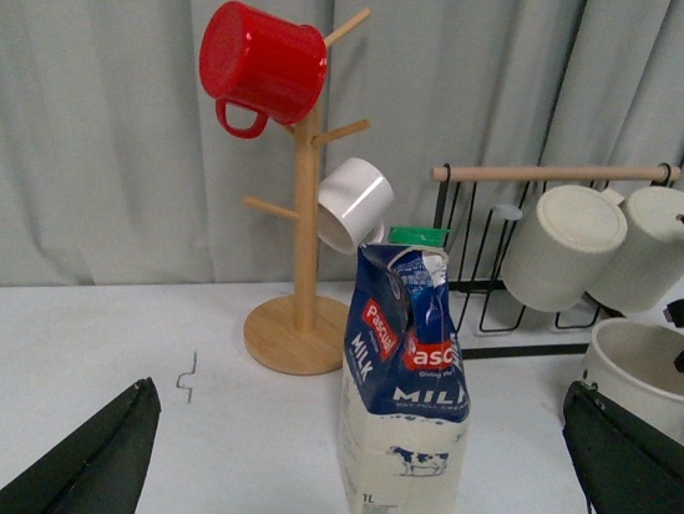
Query: What distance is the small white cup at pixel <354, 196> from the robot's fingertips? Answer in meters.
Result: 0.367 meters.
Query: You're trying to reach the wooden stand at pixel <294, 333>. Move left or right?
Result: Going by the photo, left.
